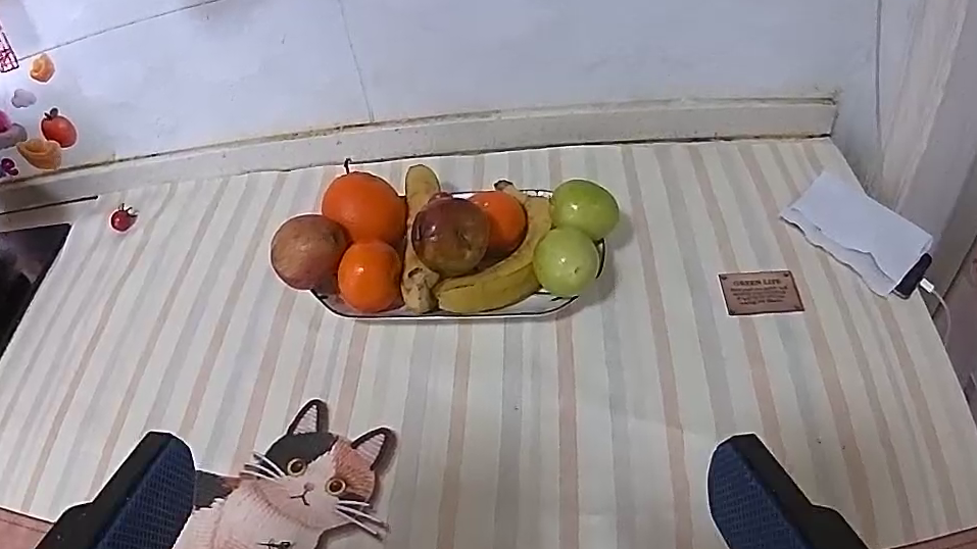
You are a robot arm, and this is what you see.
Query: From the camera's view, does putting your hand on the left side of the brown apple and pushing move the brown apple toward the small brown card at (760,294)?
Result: yes
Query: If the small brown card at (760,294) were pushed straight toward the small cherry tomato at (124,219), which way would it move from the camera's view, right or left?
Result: left
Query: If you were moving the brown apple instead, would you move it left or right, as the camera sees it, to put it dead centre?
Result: right
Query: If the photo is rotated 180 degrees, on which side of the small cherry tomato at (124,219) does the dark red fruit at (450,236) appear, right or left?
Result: left
